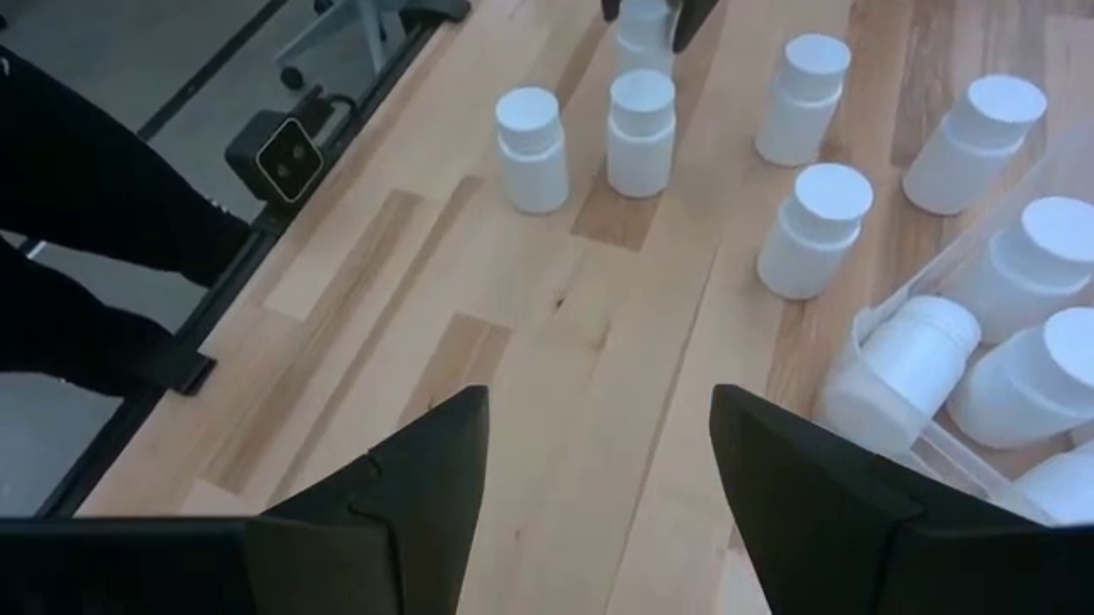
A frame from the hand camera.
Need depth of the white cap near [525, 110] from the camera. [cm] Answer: 30.8 cm
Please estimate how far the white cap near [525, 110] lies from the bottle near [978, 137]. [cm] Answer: 23.9 cm
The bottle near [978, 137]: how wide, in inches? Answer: 1.6 in
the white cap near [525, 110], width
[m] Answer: 0.034 m
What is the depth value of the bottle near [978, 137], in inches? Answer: 11.3 in
